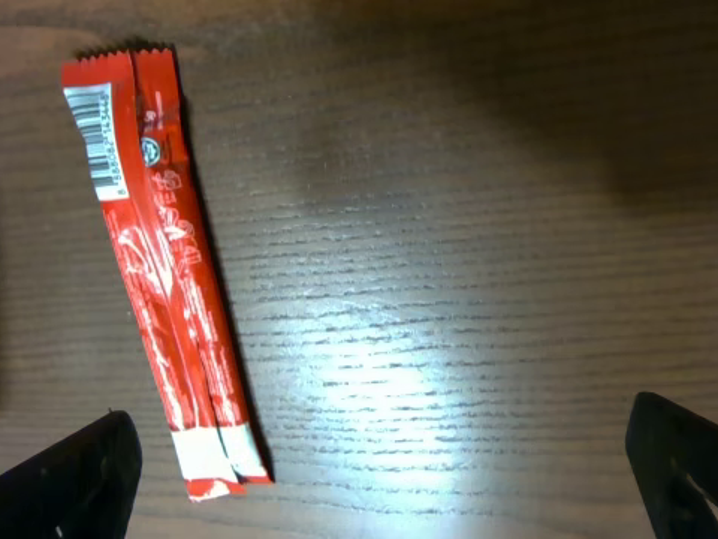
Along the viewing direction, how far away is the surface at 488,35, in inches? 5.0 in
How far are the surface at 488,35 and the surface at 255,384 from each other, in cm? 13.3 cm
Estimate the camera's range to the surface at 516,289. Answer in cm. 14.9 cm
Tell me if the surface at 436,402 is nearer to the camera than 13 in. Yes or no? yes
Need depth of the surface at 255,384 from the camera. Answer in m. 0.173 m
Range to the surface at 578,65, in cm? 12.7 cm
